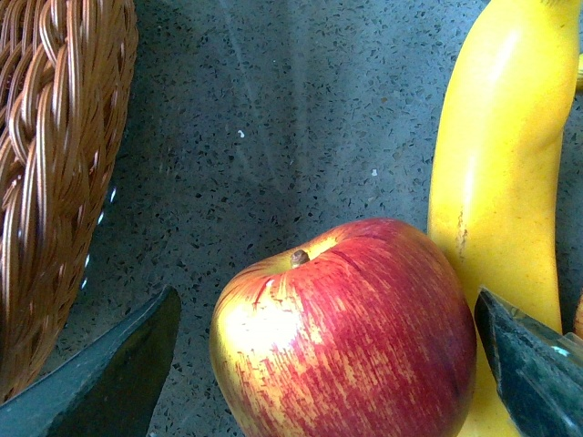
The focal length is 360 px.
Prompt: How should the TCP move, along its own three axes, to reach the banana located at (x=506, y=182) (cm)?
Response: 5.8 right; 2.4 up; 2.6 forward

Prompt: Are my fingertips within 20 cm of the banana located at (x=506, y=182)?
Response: Yes.

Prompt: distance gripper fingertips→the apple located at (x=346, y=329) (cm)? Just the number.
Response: 2.5

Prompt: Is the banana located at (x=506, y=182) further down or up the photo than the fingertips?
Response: Up.

